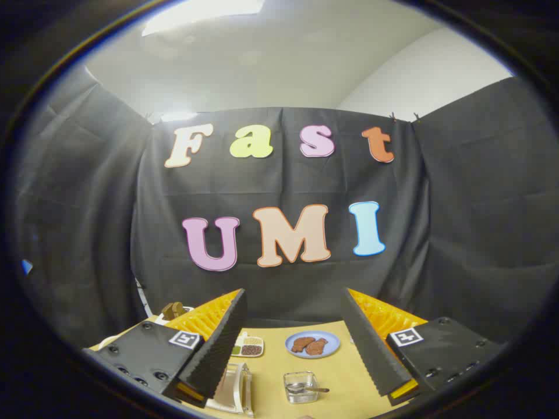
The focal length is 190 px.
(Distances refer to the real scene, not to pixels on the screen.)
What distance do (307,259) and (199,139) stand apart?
103.3 cm

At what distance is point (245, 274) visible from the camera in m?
0.89

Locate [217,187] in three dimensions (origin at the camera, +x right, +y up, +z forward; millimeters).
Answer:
(-333, 135, 981)

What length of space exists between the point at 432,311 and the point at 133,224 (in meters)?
1.85

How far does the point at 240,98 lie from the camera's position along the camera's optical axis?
2.10 meters

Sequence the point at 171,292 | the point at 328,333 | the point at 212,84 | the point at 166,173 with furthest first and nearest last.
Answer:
the point at 212,84 → the point at 166,173 → the point at 171,292 → the point at 328,333

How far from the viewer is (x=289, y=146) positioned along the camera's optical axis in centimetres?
102.6

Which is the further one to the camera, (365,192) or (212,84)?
(212,84)

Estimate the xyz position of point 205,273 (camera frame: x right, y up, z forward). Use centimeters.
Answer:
(-39.1, -37.1, 88.6)

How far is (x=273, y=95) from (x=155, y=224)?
227.6 centimetres

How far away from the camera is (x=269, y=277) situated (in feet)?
2.90

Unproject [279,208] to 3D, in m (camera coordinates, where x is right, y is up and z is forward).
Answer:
(0.001, 0.005, 0.949)

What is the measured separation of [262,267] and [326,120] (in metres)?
1.05

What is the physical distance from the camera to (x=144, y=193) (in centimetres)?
95.4

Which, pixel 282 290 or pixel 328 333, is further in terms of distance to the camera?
pixel 282 290

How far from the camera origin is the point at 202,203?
3.160ft

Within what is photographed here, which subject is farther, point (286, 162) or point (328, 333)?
point (286, 162)

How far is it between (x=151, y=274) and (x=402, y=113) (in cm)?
219.0

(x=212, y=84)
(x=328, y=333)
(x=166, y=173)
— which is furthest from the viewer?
(x=212, y=84)

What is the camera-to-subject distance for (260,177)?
99.1cm

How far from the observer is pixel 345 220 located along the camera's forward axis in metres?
0.93

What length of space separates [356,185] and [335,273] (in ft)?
1.78

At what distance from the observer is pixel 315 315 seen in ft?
2.71
